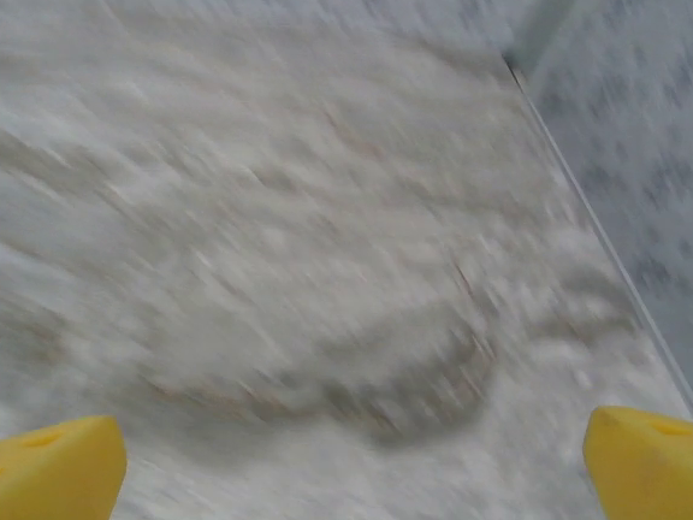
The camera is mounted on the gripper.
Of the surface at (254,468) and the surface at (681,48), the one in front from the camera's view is the surface at (254,468).
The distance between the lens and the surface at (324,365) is 273 mm.
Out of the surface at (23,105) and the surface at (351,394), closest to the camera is the surface at (351,394).
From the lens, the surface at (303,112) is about 398 mm away.
